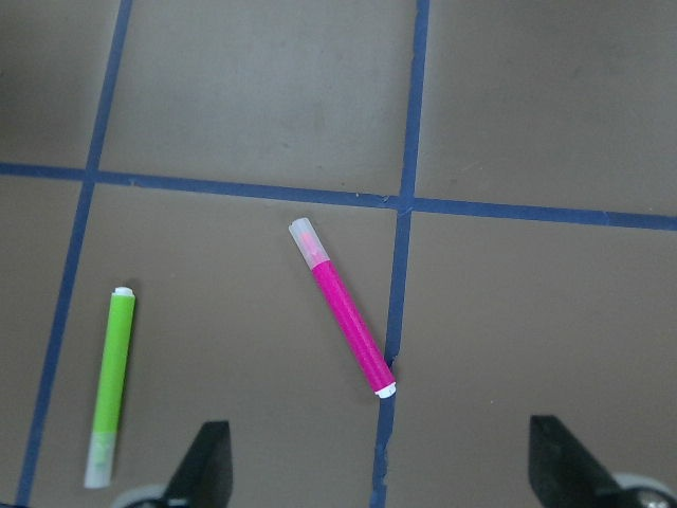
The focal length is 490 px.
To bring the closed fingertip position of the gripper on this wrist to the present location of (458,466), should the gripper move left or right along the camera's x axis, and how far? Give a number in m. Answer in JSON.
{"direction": "right", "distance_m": 0.063}

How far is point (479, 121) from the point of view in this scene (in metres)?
0.357

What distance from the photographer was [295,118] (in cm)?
37.0

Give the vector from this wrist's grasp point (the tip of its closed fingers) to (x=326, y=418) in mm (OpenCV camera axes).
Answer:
(-21, 51, 166)

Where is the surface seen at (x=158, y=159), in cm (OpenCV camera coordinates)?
(-13.8, -7.2, 37.3)

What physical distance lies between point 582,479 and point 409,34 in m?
0.342

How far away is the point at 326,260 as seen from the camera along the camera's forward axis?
0.336 m

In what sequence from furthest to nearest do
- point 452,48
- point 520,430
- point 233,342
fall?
point 452,48
point 233,342
point 520,430

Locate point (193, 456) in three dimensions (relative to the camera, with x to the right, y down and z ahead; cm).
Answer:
(-3.7, 5.1, 12.4)

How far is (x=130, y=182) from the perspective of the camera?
0.371 m

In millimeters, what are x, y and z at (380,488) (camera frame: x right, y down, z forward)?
(25, 150, 315)

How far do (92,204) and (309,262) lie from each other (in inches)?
6.86

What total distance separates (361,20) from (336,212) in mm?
154

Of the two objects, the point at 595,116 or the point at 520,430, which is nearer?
the point at 520,430

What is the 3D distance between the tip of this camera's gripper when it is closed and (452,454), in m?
0.181

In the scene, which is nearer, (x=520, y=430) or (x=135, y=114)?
(x=520, y=430)

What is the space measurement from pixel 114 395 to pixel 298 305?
0.138m

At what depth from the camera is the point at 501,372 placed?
1.059 ft

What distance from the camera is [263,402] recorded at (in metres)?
0.332

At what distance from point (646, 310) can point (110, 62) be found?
1.427ft

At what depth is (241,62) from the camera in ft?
1.255

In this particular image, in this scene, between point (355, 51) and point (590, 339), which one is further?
point (355, 51)

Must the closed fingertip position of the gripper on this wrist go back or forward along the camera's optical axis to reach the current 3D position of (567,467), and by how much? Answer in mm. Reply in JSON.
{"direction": "back", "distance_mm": 40}

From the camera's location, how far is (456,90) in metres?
0.363

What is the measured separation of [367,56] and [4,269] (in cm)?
31.6

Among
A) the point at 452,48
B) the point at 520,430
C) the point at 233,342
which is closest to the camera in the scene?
the point at 520,430

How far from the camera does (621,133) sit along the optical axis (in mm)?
346
